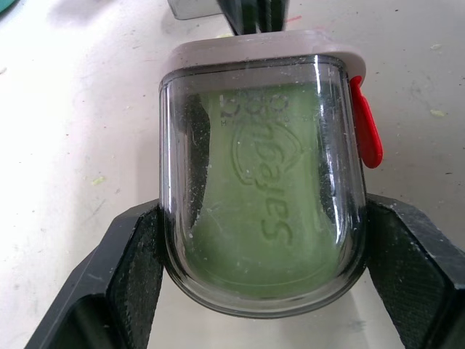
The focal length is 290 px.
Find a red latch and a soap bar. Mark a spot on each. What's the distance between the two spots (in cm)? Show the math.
Red latch: at (368, 134), depth ≈ 9.0 cm
Soap bar: at (255, 211), depth ≈ 8.1 cm
Difference across the image ≈ 4.3 cm
Depth difference = 9.0 - 8.1 = 0.9 cm
Total distance = sqrt(difference across the image^2 + depth difference^2) = sqrt(4.3^2 + 0.9^2) = 4.4 cm
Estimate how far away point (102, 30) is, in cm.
24.9
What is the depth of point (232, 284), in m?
0.08
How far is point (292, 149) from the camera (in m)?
0.08
